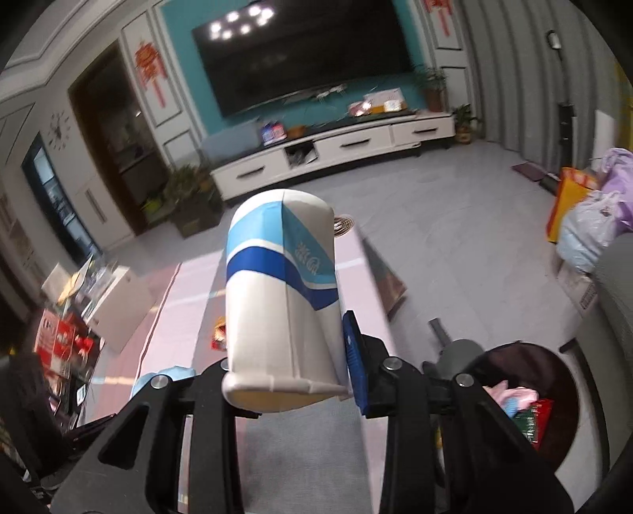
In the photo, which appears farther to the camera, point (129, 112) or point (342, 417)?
point (129, 112)

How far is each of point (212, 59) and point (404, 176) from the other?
179.7 cm

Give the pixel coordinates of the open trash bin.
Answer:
(526, 399)

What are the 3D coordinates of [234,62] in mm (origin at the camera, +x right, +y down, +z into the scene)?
(-628, -1548, 1406)

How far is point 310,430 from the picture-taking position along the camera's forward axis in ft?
0.797

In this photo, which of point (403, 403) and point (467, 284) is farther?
point (467, 284)

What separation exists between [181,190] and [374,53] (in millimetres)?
2025

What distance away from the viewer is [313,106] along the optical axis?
1739 mm

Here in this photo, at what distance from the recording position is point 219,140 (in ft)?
5.454

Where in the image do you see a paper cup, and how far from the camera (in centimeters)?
(280, 301), 7.4 centimeters

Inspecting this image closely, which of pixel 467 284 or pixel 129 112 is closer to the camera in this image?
pixel 467 284

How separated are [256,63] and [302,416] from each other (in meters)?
2.135

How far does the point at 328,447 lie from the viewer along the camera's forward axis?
0.220 m

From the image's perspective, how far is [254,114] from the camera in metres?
1.748

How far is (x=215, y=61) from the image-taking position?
137.4 centimetres

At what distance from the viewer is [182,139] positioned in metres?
1.801

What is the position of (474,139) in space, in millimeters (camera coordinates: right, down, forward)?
(1625, -1188, 1856)

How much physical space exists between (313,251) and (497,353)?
0.309 meters

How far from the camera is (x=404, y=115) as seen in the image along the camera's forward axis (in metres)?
1.589
